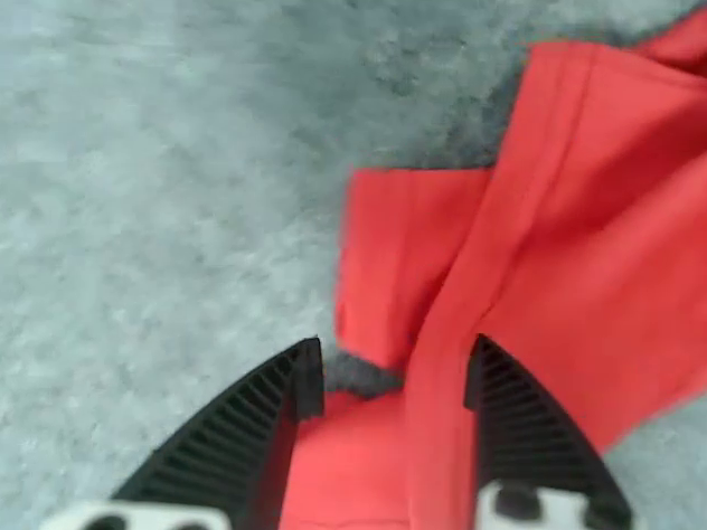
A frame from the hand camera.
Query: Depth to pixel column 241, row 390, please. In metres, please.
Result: Somewhere near 0.109 m.
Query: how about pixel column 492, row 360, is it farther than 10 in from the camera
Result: nope
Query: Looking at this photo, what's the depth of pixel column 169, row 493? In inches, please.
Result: It's about 3.2 in away.
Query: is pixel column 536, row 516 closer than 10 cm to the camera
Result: yep
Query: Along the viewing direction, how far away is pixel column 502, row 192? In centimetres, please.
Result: Approximately 16.2 cm.
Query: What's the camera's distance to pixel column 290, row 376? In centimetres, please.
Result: Close to 11.7 cm.
